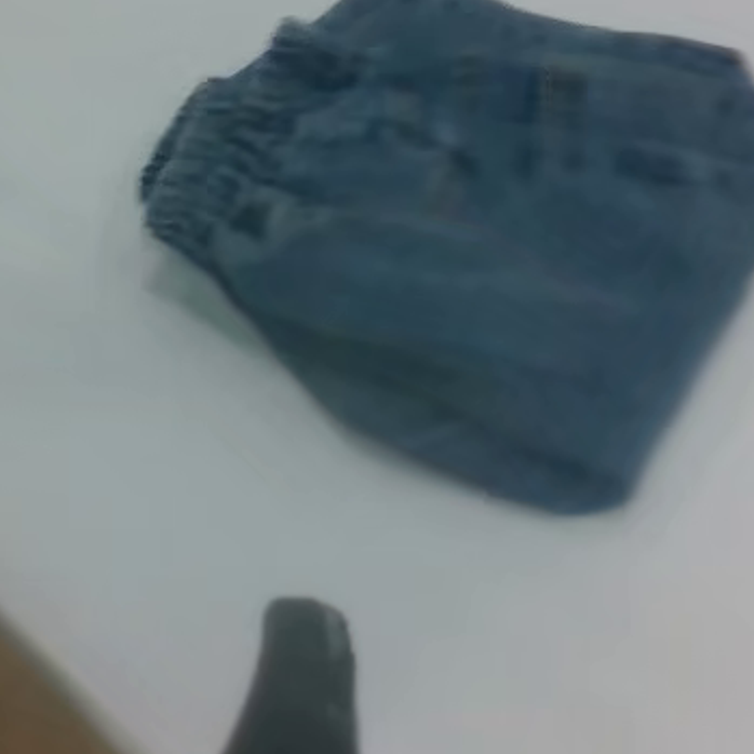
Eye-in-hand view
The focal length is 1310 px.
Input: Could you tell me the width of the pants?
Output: Maybe 10.0 in.
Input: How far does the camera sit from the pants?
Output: The camera is 23.4 in from the pants.
